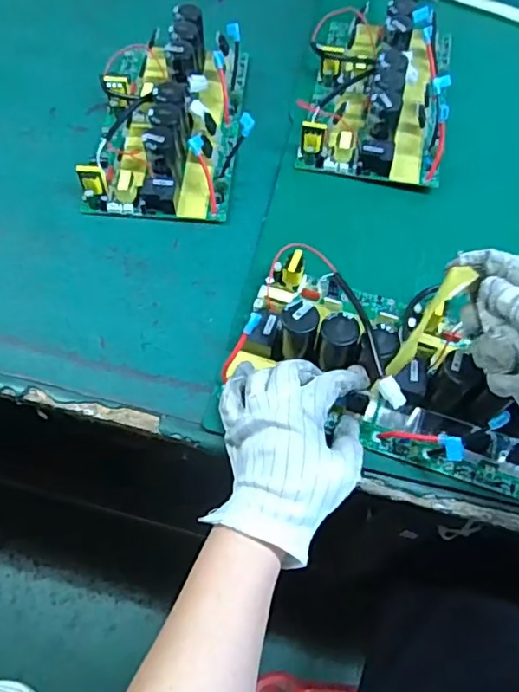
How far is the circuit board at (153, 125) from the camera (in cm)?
54.9
